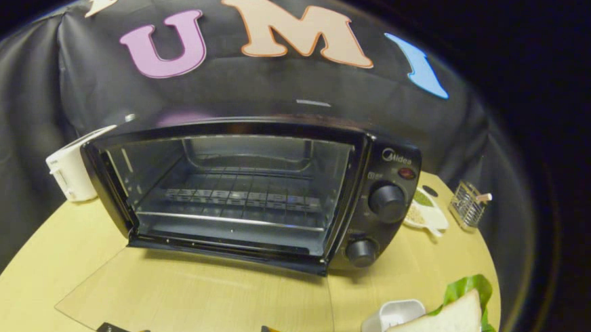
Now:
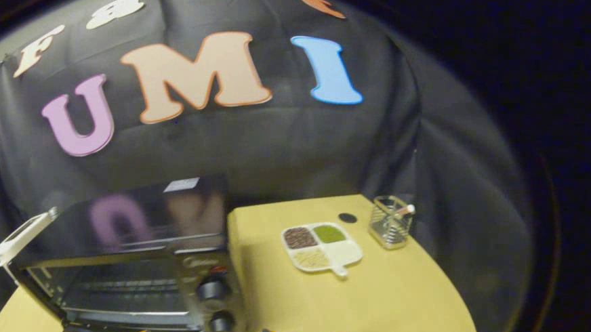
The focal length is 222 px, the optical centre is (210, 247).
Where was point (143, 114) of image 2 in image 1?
[244, 47]
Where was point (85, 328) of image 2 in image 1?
[161, 243]
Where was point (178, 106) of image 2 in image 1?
[282, 48]
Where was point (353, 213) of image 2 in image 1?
[434, 188]
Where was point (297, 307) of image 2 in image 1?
[402, 256]
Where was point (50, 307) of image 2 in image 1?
[120, 210]
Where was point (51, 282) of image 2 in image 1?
[132, 177]
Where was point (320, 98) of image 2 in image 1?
[415, 82]
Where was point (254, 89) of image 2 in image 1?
[357, 55]
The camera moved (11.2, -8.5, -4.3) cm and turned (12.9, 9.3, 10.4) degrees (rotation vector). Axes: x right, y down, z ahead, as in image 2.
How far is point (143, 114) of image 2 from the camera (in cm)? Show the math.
Match in image 1: (244, 47)
Lens distortion: too large to triangulate
Depth by eye ≈ 49.8 cm
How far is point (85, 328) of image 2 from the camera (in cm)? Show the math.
Match in image 1: (161, 243)
Lens distortion: too large to triangulate
Depth by eye ≈ 32.4 cm
